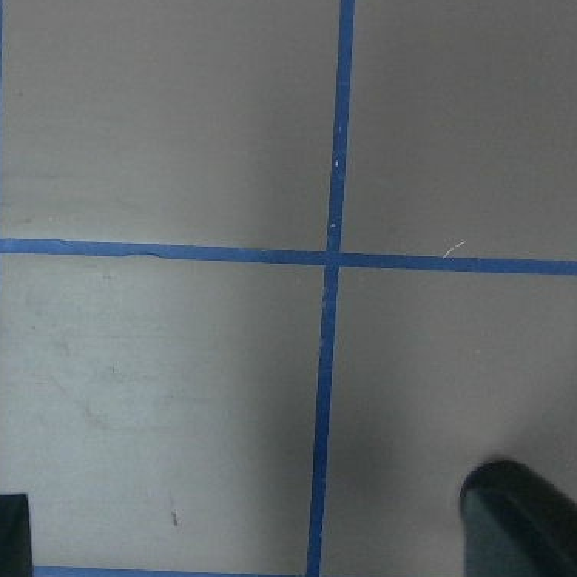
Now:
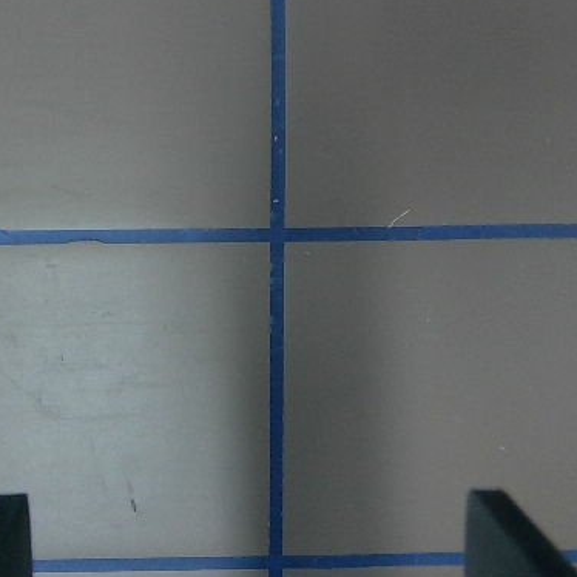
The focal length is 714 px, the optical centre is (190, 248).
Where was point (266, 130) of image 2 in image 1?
[327, 155]
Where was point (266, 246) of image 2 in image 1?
[320, 269]
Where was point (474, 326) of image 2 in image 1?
[522, 359]
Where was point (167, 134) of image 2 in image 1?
[229, 154]
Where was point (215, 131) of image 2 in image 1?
[277, 154]
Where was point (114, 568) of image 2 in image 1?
out of view
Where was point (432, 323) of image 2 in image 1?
[481, 354]
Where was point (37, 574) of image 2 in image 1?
out of view
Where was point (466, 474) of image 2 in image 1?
hidden
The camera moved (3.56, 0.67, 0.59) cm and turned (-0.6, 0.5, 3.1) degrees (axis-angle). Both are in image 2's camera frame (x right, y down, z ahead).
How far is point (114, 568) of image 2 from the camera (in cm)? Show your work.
In image 1: out of view, so can't triangulate
Depth ≈ 51.8 cm
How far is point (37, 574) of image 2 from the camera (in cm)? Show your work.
In image 1: out of view, so can't triangulate
Depth ≈ 51.8 cm
